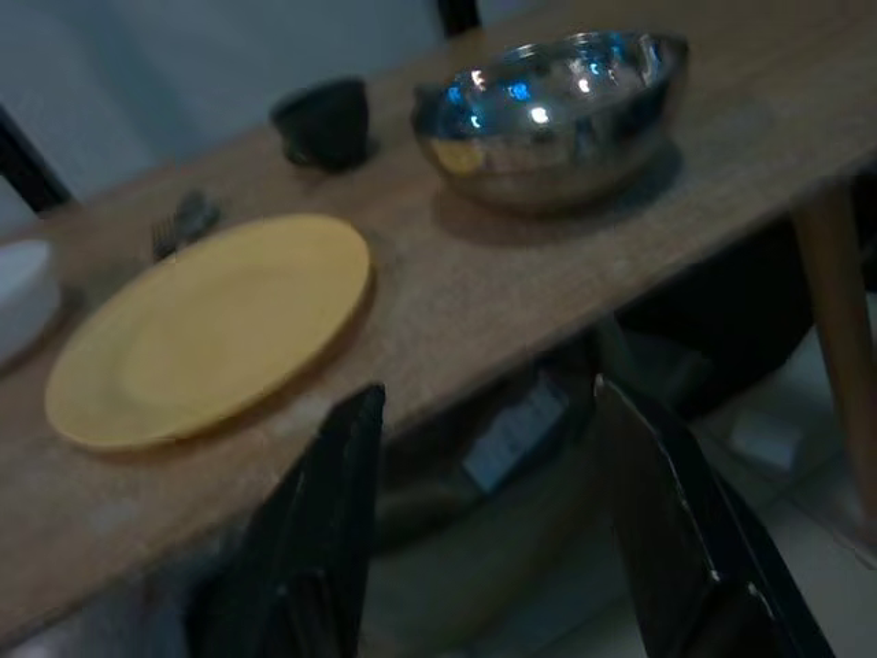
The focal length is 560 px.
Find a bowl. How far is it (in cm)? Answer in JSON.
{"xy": [580, 143], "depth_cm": 29.2}
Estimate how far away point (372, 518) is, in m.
0.091
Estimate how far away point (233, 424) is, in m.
0.284
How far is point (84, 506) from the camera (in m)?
0.270
